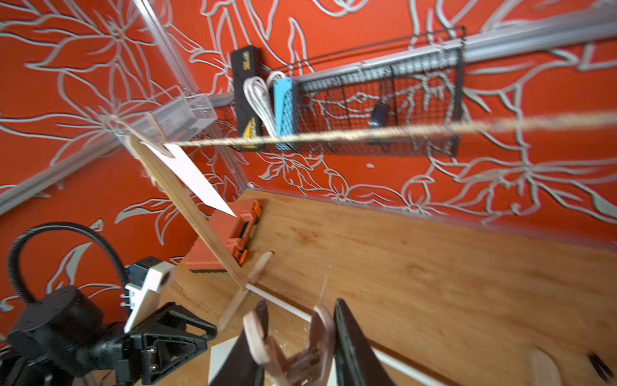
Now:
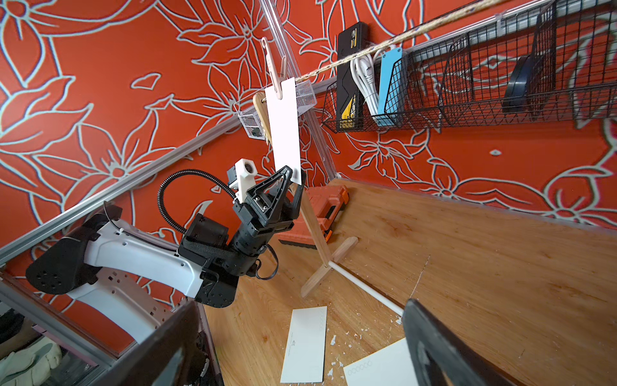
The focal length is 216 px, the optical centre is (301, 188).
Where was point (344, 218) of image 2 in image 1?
[259, 233]
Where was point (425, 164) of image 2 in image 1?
[323, 174]
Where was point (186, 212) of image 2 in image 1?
[49, 266]
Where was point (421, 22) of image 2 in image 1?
[305, 57]
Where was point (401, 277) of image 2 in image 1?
[311, 284]
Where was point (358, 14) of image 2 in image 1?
[248, 36]
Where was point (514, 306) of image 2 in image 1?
[388, 289]
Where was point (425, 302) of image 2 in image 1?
[330, 303]
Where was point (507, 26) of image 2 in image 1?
[365, 75]
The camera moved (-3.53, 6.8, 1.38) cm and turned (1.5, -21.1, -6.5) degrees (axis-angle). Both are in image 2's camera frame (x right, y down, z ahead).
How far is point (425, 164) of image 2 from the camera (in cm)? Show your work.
In image 1: (323, 174)
Lens distortion: small
With the camera's turn undone = (323, 174) rotated by (-1.5, 21.1, 6.5) degrees = (412, 186)
Shift in y = 186 - 164 = 22 px
Pixels from centre = 186 - 188 = -2 px
Depth = (focal length * move down - pixels from centre * move ahead) / shift = (216 * 6.8 - (-2) * 1.38) / 22 = (1468.8 - (-2.76)) / 22 = 1471.56 / 22 = 66.9 cm
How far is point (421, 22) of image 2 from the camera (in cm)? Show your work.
In image 1: (305, 57)
Lens distortion: small, but non-square pixels can throw off triangulation
Depth: about 47.5 cm
